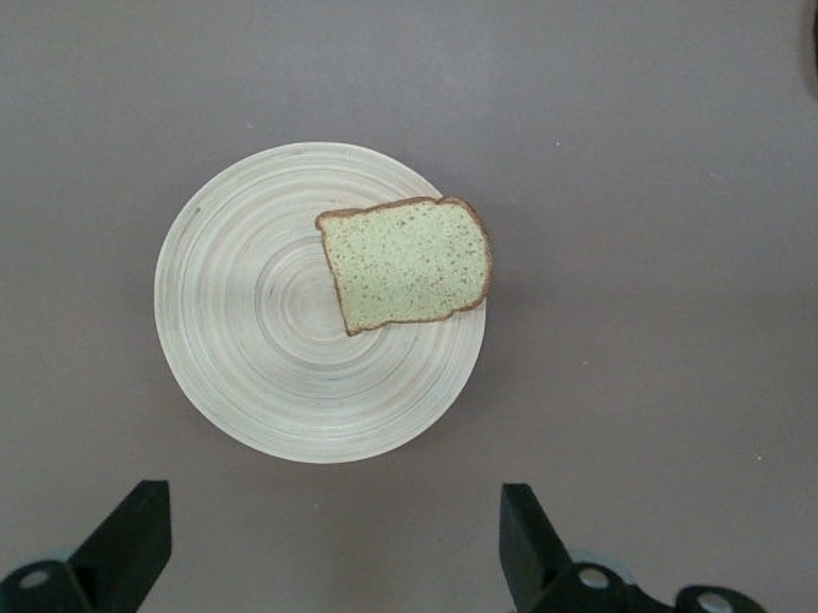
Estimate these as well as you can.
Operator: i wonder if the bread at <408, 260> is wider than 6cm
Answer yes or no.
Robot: Yes.
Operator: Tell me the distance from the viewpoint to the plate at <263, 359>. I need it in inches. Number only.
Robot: 21.4
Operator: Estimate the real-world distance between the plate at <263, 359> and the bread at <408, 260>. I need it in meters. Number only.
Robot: 0.175
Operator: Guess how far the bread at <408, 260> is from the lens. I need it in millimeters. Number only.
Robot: 489
